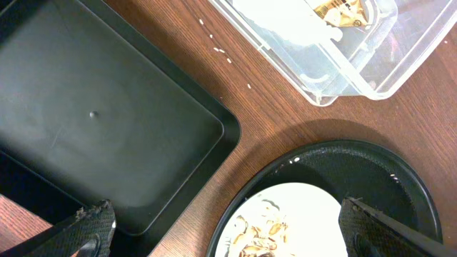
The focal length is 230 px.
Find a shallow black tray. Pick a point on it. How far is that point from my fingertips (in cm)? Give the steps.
Where the fingertips would meet: pixel (226, 211), depth ≈ 9.5 cm
Shallow black tray: pixel (118, 134), depth ≈ 25.3 cm
Ahead = object depth − fingertip depth = 25.3 − 9.5 = 15.8 cm
Right of the fingertips ≈ -12.1 cm
Down from the fingertips ≈ -2.8 cm
Distance = √(ahead² + right² + down²) = √(15.8² + (-12.1)² + (-2.8)²) = 20.1 cm
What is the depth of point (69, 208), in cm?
23.8
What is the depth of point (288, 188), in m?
0.296
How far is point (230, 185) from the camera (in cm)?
28.8
